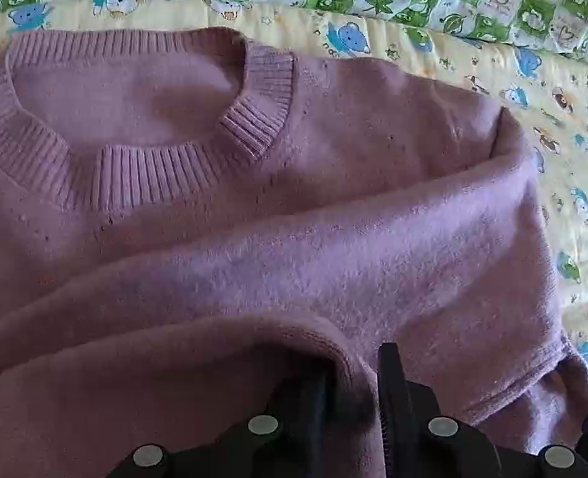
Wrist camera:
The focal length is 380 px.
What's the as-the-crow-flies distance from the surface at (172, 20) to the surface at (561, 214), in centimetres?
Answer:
34.1 centimetres.
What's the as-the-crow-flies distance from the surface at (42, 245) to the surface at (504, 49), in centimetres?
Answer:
42.3 centimetres.
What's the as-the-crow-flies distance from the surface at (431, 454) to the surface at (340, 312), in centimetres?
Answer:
9.1 centimetres.
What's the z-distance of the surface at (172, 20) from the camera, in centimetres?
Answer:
22.9 centimetres.
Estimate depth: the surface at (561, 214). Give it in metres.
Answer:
0.262 metres.
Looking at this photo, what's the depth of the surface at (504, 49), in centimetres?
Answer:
31.9 centimetres.
